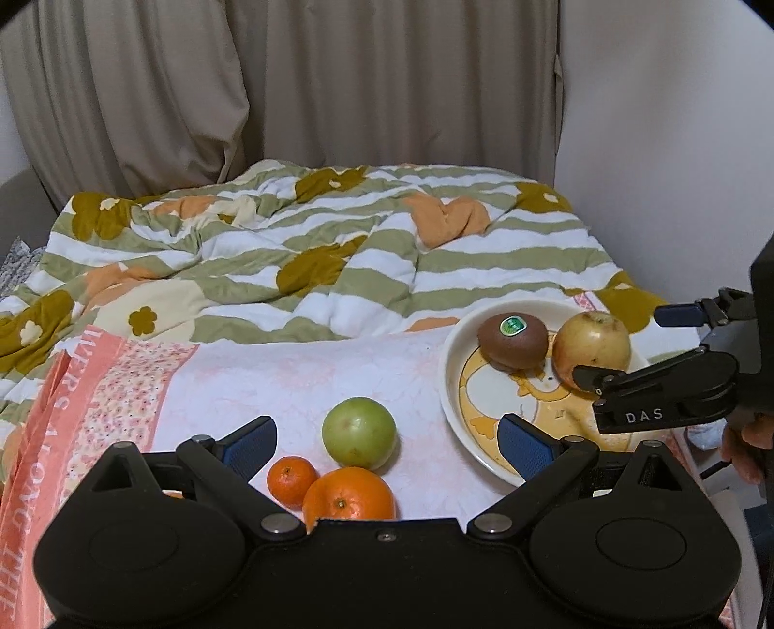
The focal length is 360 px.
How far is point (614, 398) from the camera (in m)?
0.17
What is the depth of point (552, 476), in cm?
7.7
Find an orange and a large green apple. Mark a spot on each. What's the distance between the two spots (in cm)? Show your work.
Orange: pixel (348, 492), depth ≈ 20.1 cm
Large green apple: pixel (358, 428), depth ≈ 23.4 cm
Offset in the image plane ≈ 3.2 cm
Depth offset = 23.4 - 20.1 = 3.3 cm
Total distance = sqrt(offset in the image plane^2 + depth offset^2) = sqrt(3.2^2 + 3.3^2) = 4.6 cm
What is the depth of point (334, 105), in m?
1.10
